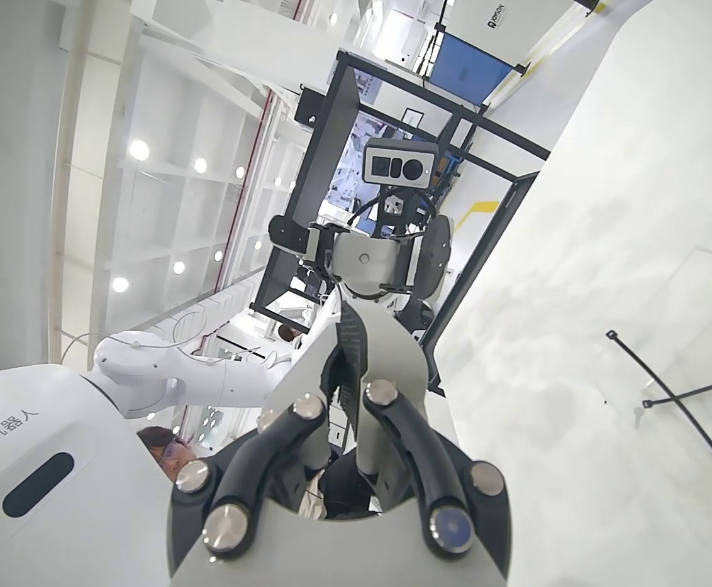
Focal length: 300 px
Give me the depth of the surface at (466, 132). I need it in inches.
From the viewpoint of this photo, the surface at (466, 132) is 113.2 in away.
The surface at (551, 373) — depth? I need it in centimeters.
From the lens, the surface at (551, 373) is about 27.6 cm away.
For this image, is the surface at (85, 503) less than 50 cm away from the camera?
yes
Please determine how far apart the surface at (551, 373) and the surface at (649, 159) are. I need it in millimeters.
Straight-line distance, the surface at (551, 373) to the surface at (649, 159): 216 mm.
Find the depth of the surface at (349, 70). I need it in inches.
From the lens, the surface at (349, 70) is about 31.1 in away.
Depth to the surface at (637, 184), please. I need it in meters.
The camera is separated from the surface at (637, 184) by 0.273 m.
